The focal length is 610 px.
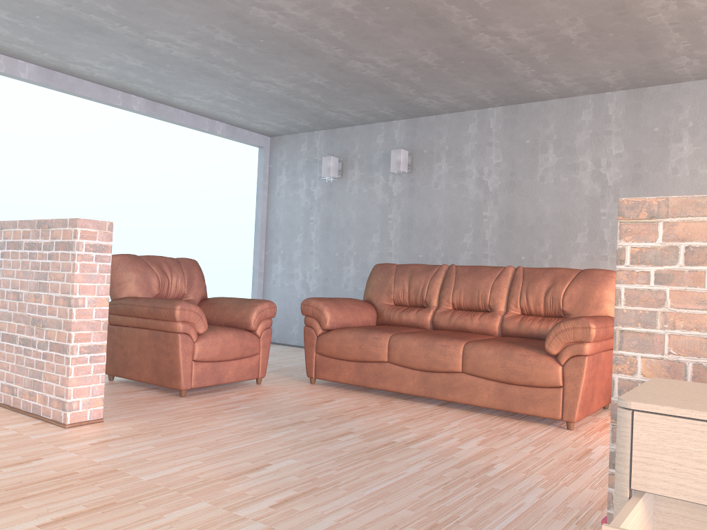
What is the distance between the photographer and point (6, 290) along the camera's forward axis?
349cm

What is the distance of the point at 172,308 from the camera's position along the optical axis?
3.87m

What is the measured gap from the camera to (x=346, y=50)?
4457 millimetres

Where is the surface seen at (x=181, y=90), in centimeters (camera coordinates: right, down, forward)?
(-158, -160, 564)

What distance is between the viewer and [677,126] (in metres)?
4.81

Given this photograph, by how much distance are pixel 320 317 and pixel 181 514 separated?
102 inches

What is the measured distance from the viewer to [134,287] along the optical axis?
4350mm

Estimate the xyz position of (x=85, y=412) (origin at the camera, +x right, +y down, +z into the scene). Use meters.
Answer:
(-1.38, 0.76, 3.15)

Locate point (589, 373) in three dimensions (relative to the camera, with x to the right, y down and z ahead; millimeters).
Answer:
(1364, 627, 3532)

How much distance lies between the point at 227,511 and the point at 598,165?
14.0 ft

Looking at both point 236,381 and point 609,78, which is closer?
point 236,381

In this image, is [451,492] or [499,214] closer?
[451,492]

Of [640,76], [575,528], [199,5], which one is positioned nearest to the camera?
[575,528]

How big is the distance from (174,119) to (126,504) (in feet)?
15.9

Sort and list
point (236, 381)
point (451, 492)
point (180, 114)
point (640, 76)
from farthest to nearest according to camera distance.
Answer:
1. point (180, 114)
2. point (640, 76)
3. point (236, 381)
4. point (451, 492)

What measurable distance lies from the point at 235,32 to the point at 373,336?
2312 mm

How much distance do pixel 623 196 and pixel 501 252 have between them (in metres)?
1.14

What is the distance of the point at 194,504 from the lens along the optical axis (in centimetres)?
215

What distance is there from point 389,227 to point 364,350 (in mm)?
2265

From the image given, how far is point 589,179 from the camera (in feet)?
17.0

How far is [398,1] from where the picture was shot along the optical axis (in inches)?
143

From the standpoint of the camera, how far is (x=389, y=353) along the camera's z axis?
421cm

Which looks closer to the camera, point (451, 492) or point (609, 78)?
point (451, 492)
